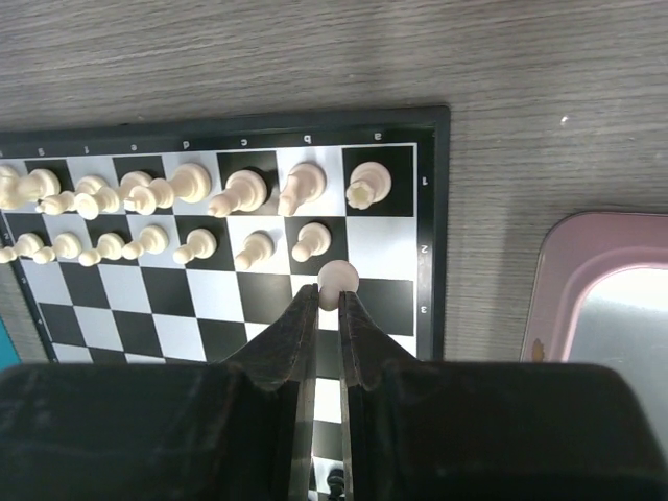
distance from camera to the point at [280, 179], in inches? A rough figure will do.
Maybe 8in.
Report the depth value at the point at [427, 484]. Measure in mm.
Around 29mm.
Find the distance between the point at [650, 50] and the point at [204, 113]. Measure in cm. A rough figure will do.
Straight line: 19cm.
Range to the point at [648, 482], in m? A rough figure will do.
Depth: 0.03m.
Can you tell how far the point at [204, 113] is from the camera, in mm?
Roughly 209mm from the viewpoint.
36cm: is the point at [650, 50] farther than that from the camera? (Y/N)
N
